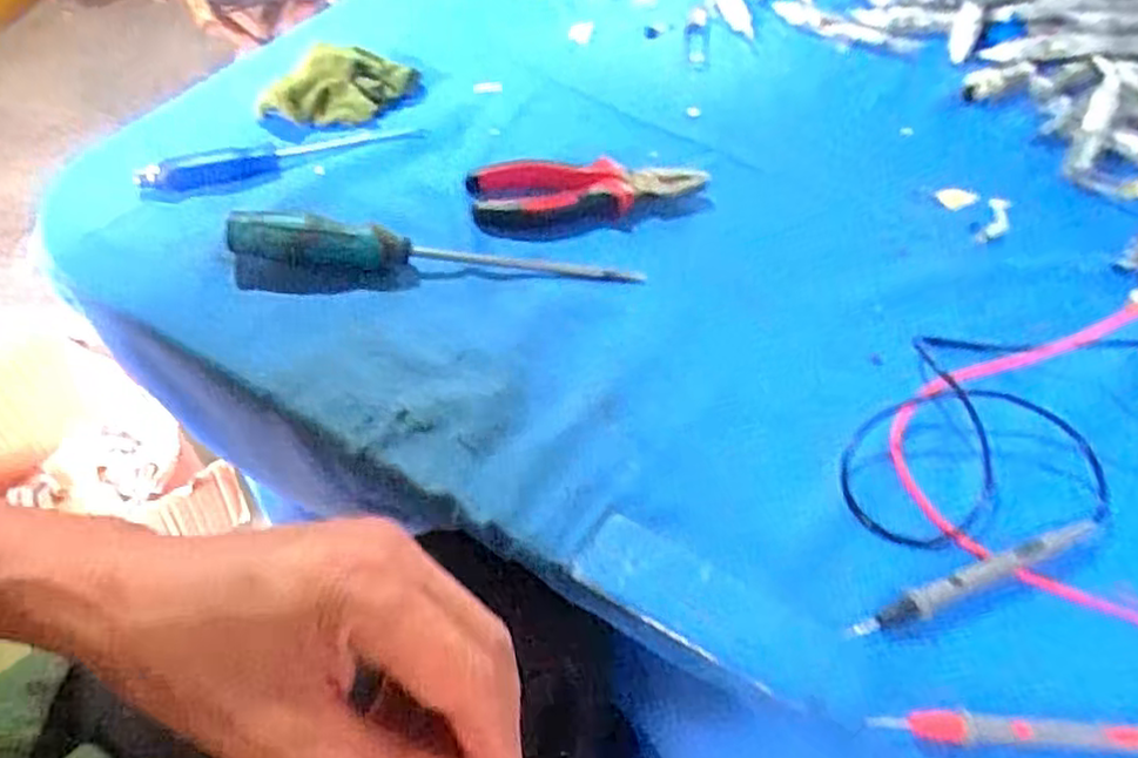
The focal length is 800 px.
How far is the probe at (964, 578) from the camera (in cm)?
37.4
